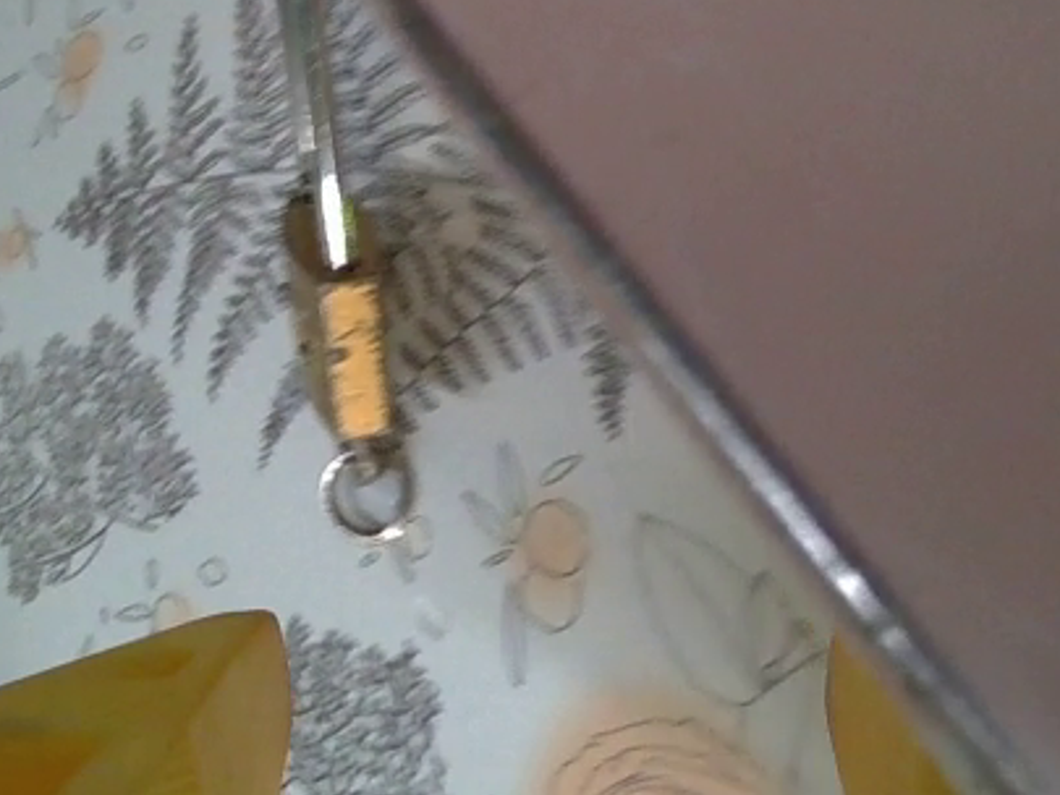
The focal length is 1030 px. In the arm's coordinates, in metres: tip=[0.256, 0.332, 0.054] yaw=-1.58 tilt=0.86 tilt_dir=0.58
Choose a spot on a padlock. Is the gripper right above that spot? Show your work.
Padlock: pixel (344, 346)
Where the gripper would land: (735, 622)
Error right in the image: about -0.051 m
Error up in the image: about 0.038 m
Image right, in the arm's axes = (cos(yaw), sin(yaw)) = (cos(-1.58), sin(-1.58)) = (-0.009, -1.000)
Image up, in the arm's axes = (-sin(yaw), cos(yaw)) = (1.000, -0.009)
Move = error right * image right + error up * image up = -0.051 * (-0.009, -1.000) + 0.038 * (1.000, -0.009) = (0.038, 0.051) m
New position = tip + move = (0.256, 0.332) + (0.038, 0.051) = (0.294, 0.383) m
Distance to move = sqrt(0.038^2 + 0.051^2) = 0.064 m
Lined up (within 0.02 m)? 0.064 >= 0.02, so no
